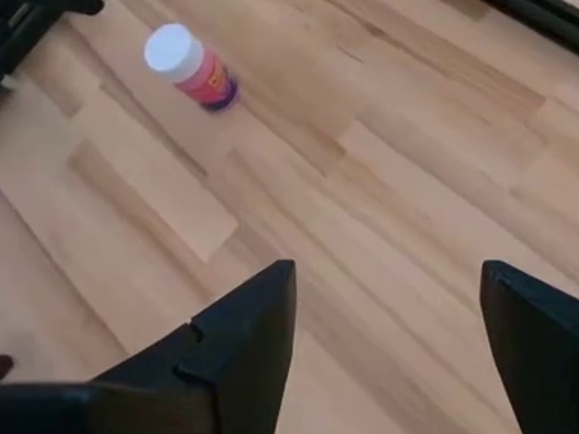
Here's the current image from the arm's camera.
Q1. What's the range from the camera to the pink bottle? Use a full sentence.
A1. Measured from the camera, the pink bottle is 351 millimetres away.

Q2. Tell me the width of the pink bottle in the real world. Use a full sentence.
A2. To fit around the pink bottle, the fingers should spread 37 millimetres.

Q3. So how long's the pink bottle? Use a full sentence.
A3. In real life, the pink bottle is about 78 millimetres long.

